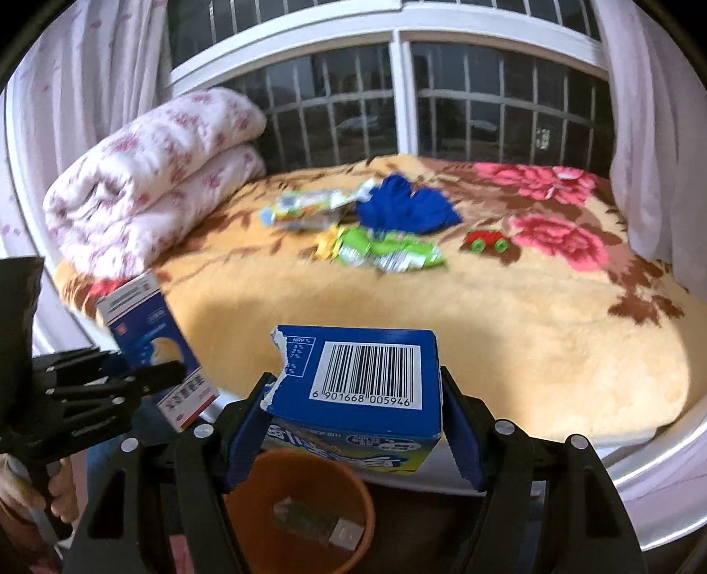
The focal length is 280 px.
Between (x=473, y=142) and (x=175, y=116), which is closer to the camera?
(x=175, y=116)

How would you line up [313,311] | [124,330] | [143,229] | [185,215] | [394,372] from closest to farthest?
1. [394,372]
2. [124,330]
3. [313,311]
4. [143,229]
5. [185,215]

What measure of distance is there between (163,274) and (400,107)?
0.685 m

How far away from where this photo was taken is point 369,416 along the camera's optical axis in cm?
8.2

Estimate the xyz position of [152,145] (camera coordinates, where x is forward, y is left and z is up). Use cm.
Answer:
(38.4, 39.2, 28.9)

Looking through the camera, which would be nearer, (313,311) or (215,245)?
(313,311)

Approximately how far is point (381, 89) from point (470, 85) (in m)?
0.273

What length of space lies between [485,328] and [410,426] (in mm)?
182

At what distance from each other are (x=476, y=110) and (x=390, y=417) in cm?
89.6

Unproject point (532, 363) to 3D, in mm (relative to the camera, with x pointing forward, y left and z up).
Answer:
(192, -153, -62)

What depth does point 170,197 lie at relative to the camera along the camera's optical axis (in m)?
0.475

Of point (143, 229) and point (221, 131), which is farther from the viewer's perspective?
point (221, 131)

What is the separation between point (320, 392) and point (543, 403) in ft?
0.608

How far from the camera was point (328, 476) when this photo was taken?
1.377ft

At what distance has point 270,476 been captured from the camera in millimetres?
393

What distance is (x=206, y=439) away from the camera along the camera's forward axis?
0.209ft

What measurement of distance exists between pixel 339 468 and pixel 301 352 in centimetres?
36.1

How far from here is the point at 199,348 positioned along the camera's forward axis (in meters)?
0.262

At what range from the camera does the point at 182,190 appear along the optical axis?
501 mm

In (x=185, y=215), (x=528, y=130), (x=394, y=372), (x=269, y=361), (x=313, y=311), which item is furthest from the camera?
(x=528, y=130)

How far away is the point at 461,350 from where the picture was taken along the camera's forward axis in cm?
21.4

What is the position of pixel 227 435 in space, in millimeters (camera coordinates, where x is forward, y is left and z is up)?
(68, 38, -44)

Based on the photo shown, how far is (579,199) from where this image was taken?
48.5 centimetres
